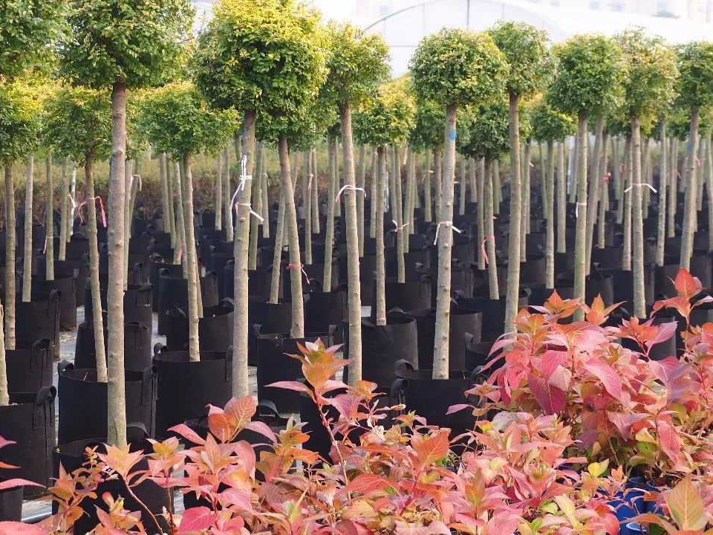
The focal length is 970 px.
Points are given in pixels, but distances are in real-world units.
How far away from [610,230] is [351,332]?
26.8 ft

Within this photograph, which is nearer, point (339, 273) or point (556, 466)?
point (556, 466)

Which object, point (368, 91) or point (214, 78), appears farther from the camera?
point (368, 91)

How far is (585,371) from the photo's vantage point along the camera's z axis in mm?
2342

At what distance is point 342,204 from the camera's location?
16.2 m

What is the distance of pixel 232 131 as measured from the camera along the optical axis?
6520 mm

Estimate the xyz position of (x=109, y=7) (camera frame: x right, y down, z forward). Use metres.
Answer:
(-1.01, -1.07, 3.96)

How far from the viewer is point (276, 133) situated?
5.90m

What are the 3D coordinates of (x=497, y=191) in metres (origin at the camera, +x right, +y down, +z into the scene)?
(2.22, -1.19, 15.14)

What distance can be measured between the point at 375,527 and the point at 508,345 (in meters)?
0.96

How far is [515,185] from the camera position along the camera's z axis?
629 centimetres

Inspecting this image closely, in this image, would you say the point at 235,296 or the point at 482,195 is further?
the point at 482,195

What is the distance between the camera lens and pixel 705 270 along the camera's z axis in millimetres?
10048

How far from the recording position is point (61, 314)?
8777 mm

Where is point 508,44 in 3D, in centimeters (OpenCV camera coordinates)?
(98, -144, 621)

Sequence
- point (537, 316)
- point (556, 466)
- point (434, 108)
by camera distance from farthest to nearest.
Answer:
point (434, 108) → point (537, 316) → point (556, 466)

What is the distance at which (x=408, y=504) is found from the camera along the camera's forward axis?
1.68 metres

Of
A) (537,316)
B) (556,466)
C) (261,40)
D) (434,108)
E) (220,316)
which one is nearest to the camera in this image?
(556,466)

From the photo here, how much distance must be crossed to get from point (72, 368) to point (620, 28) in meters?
22.8

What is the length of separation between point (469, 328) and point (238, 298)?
284 centimetres

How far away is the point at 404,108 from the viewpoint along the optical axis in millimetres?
8268

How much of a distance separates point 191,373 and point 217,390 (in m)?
0.19

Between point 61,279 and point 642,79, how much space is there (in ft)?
17.3
